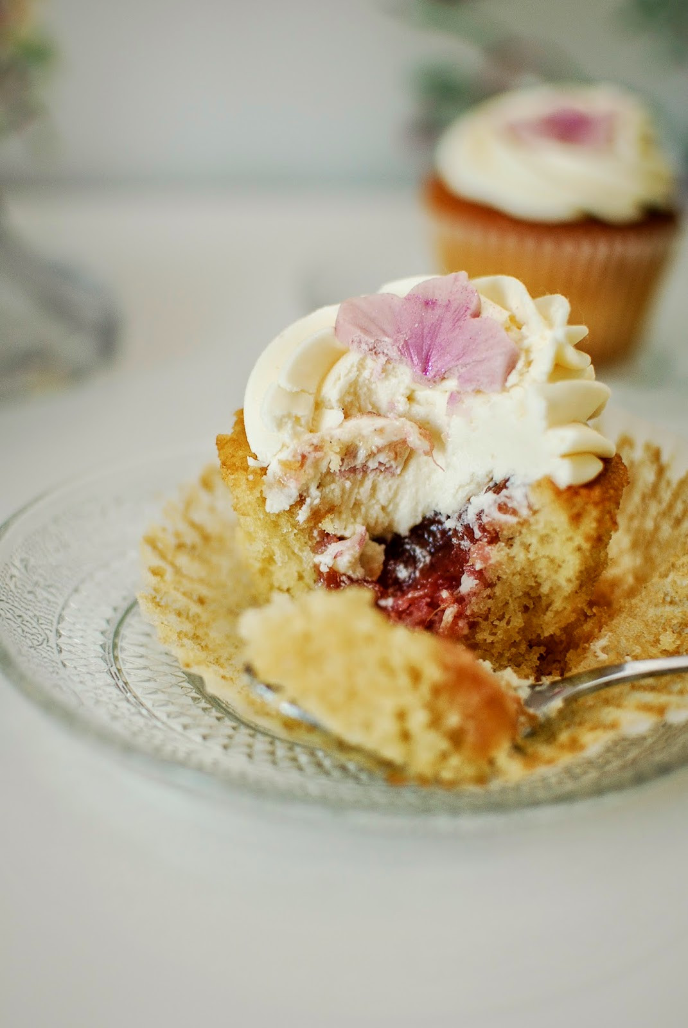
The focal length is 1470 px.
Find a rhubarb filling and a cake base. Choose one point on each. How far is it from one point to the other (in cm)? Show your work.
Rhubarb filling: at (436, 563), depth ≈ 25.5 cm
Cake base: at (492, 559), depth ≈ 25.1 cm
Offset across the image ≈ 0.9 cm
Depth offset = 25.5 - 25.1 = 0.4 cm
Total distance = sqrt(offset across the image^2 + depth offset^2) = sqrt(0.9^2 + 0.4^2) = 1.0 cm
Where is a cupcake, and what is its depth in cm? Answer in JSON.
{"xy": [430, 464], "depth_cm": 25.0}
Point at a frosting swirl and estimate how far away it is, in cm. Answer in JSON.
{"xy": [419, 421], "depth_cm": 24.9}
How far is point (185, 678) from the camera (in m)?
0.239
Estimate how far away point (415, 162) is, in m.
0.520
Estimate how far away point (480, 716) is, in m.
0.212
